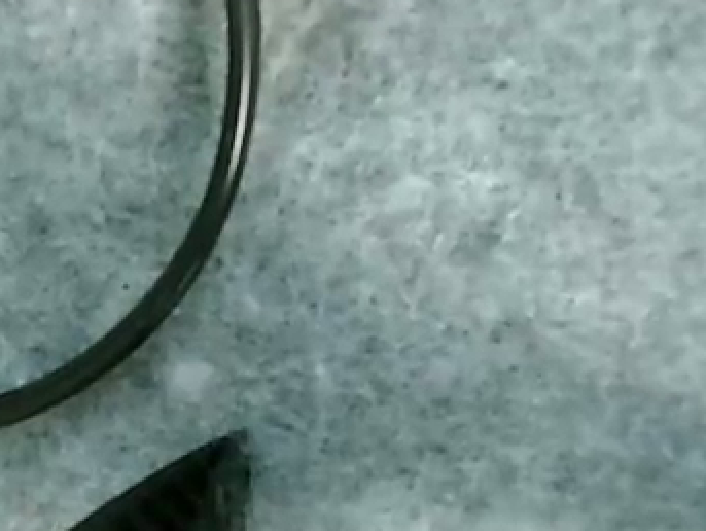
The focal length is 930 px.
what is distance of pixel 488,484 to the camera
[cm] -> 12.8 cm
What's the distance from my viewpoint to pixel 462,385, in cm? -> 12.6 cm
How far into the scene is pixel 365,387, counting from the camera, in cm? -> 12.6 cm
